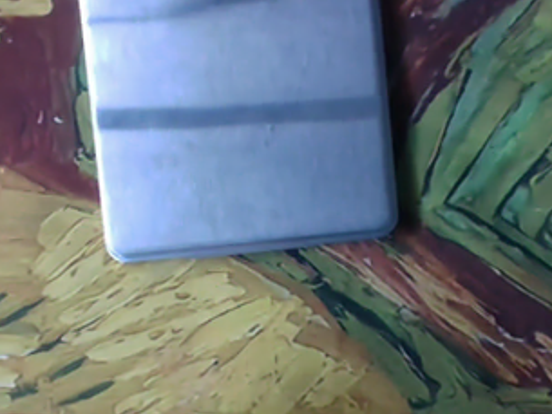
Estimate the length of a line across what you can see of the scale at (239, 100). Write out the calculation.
Actual size ~ 10.0 cm
Opposite edges: (91, 109), (385, 83)
Size in pixels = sqrt((385 - 91)**2 + (109 - 83)**2) = 295 px
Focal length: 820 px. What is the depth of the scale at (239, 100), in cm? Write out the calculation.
Distance from the camera = focal length * actual size / size in pixels = 820 * 10.0 / 295 = 27.8 cm
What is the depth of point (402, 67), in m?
0.280
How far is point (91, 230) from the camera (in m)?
0.295
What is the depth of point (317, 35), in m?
0.271
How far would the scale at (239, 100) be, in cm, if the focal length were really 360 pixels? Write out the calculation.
Distance from the camera = focal length * actual size / size in pixels = 360 * 10.0 / 295 = 12.2 cm
